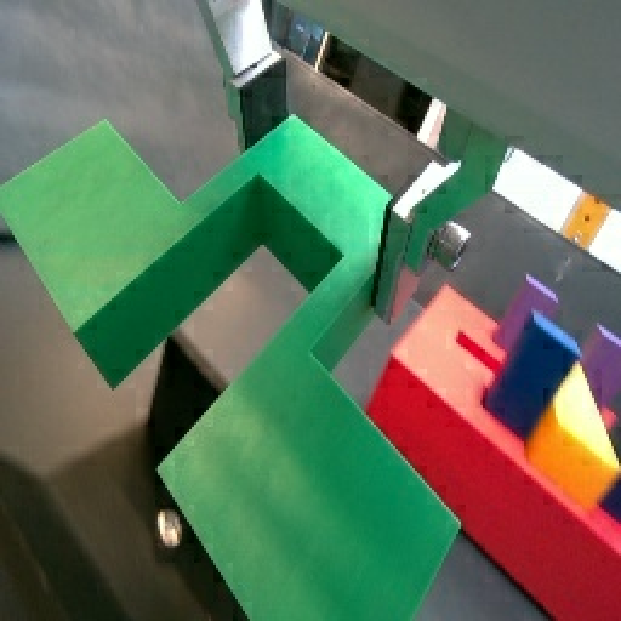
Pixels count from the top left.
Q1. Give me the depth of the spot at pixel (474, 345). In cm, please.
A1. Depth: 35.2 centimetres.

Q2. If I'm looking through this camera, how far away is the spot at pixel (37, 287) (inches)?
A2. The camera is 9.2 inches from the spot at pixel (37, 287).

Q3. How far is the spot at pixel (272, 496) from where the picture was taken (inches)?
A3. The camera is 3.6 inches from the spot at pixel (272, 496).

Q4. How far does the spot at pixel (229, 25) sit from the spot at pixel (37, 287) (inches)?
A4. About 7.3 inches.

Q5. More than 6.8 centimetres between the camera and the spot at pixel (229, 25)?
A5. Yes.

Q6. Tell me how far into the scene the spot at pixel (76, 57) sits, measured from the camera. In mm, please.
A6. About 303 millimetres from the camera.

